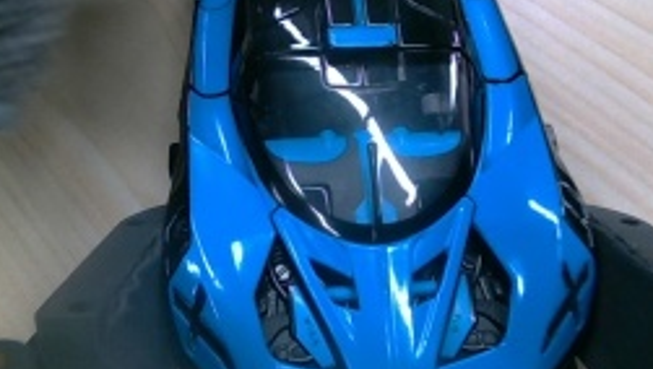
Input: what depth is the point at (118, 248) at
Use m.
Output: 0.078m
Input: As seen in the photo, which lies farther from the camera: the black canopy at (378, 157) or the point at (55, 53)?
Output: the point at (55, 53)
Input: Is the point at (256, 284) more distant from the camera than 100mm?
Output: no
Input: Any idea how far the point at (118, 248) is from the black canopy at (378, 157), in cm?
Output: 3.8cm
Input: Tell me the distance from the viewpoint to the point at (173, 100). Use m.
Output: 0.133m
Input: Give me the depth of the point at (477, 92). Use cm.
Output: 8.7cm
